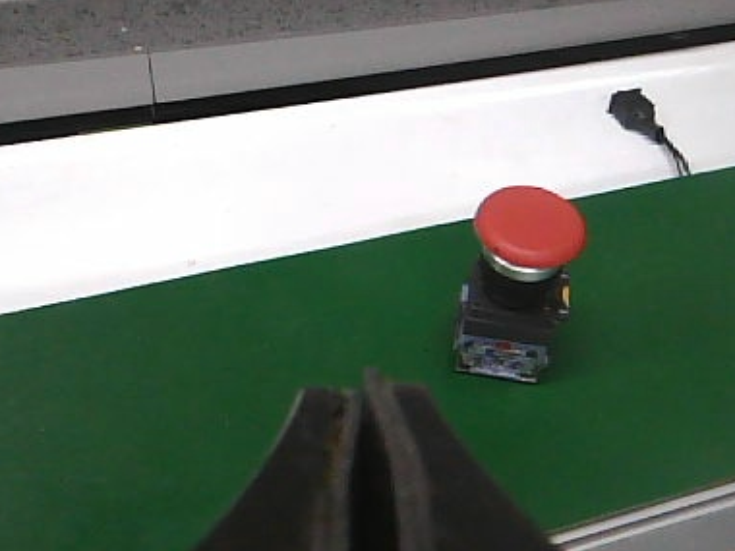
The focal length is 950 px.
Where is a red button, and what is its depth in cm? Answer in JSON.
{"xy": [529, 227], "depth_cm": 31.9}
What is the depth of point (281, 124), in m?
0.574
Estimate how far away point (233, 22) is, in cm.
52.7
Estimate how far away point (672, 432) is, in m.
0.356
